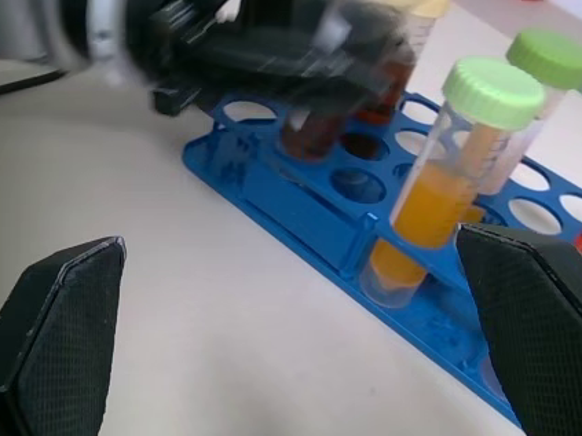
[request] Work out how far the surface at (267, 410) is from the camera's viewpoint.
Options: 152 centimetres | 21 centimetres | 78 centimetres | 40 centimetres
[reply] 21 centimetres
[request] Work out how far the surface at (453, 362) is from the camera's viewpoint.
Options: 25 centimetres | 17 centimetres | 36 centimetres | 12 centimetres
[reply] 25 centimetres
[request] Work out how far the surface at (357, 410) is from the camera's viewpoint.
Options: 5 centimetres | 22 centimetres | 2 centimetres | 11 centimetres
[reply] 22 centimetres
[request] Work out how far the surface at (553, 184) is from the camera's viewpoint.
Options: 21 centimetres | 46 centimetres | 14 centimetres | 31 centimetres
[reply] 31 centimetres
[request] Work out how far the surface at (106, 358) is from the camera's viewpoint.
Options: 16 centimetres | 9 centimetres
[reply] 9 centimetres
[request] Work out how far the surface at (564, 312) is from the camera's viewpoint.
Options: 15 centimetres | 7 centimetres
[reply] 7 centimetres
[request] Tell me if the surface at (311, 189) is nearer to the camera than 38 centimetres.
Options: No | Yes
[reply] Yes
